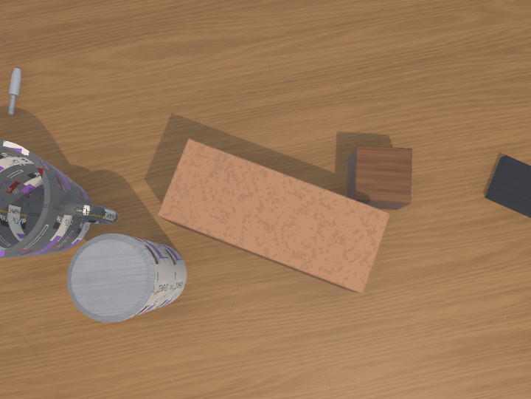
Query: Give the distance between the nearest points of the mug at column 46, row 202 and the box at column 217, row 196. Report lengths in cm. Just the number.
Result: 3.6
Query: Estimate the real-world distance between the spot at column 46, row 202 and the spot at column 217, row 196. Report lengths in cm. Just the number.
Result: 11.4
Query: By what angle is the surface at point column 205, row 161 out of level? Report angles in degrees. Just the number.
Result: 0
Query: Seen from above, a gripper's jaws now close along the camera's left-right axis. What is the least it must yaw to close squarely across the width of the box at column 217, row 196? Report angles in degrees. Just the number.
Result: 69
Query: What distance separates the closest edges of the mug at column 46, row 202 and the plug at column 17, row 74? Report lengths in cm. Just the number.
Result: 6.5
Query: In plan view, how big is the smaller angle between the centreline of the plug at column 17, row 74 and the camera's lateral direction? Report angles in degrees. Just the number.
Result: 85
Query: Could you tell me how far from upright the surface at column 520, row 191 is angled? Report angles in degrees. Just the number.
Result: 90
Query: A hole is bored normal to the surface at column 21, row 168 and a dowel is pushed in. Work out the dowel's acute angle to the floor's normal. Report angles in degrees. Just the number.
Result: 86
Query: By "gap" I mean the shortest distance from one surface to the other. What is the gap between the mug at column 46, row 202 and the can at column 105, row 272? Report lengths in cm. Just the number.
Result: 2.0
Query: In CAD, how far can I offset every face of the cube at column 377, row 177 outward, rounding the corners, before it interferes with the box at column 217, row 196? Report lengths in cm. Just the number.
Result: 0.7
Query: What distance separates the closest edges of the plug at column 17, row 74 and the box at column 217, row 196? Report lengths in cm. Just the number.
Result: 17.2
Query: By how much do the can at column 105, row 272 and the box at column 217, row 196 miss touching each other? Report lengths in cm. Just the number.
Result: 1.9
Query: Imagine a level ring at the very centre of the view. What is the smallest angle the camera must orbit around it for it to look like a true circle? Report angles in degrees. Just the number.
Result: 8
